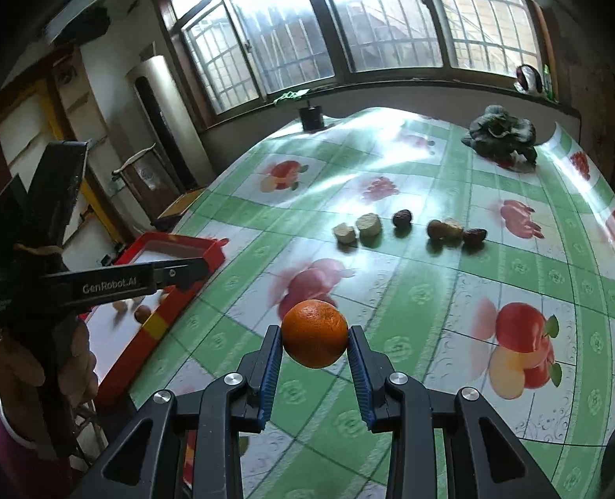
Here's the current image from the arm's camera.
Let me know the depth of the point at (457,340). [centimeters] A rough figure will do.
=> 15 cm
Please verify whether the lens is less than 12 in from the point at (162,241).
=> No
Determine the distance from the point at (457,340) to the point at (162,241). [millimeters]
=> 484 mm
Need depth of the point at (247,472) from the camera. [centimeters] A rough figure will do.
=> 12 cm
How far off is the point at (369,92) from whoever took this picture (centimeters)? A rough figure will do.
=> 110 cm
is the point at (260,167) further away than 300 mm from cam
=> Yes
